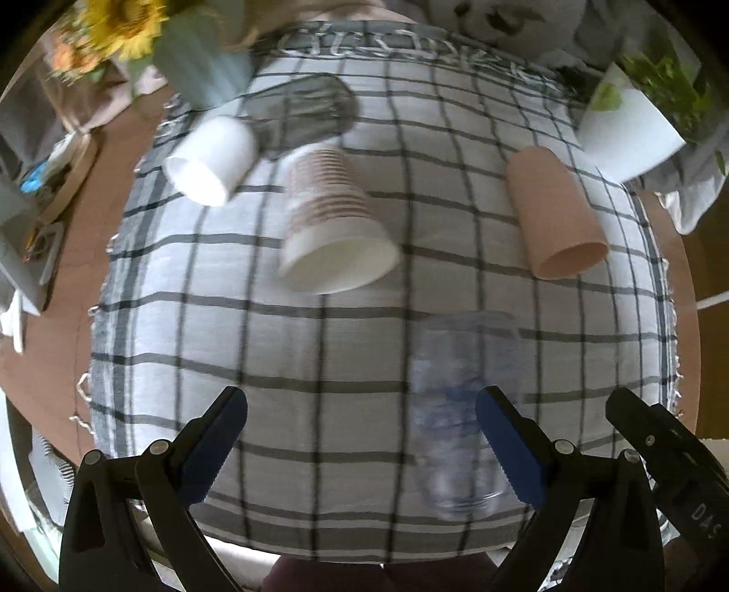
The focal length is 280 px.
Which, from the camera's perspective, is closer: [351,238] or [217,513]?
[351,238]

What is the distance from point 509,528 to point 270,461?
0.701 feet

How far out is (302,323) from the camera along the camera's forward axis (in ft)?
0.654

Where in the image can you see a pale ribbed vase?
(202, 59)

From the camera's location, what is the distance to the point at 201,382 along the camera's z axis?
0.615 ft

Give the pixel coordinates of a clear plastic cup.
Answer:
[459,410]

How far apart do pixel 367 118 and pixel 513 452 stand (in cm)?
30.4

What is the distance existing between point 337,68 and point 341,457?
0.432m

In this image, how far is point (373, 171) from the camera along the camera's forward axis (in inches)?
8.99

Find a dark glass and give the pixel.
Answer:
(303, 112)

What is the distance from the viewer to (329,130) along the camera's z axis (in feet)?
0.762

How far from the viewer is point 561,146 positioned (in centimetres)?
25.1

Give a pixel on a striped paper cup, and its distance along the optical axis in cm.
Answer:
[335, 219], 14.4 cm

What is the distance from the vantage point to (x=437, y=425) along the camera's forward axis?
0.602 feet

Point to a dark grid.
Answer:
(319,355)

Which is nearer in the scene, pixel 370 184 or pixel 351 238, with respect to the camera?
pixel 351 238

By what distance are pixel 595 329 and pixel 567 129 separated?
303 millimetres

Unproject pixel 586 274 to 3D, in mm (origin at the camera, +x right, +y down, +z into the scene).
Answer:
(227, -35, 214)

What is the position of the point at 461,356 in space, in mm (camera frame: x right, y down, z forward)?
(74, 35, 195)

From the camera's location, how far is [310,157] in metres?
0.166

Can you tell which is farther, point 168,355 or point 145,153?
point 145,153

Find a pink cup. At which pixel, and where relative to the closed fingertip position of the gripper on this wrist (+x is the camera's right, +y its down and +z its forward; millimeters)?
(553, 210), offset (144, -109, 33)

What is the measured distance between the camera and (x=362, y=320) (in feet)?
0.659
